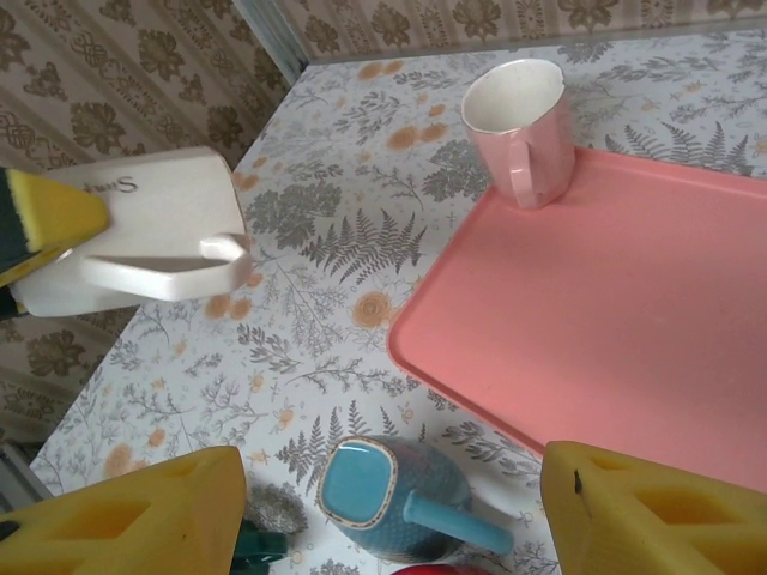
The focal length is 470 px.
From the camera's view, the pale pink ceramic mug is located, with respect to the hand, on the right.
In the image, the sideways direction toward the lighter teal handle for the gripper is right.
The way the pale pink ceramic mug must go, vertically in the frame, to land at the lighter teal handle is down.
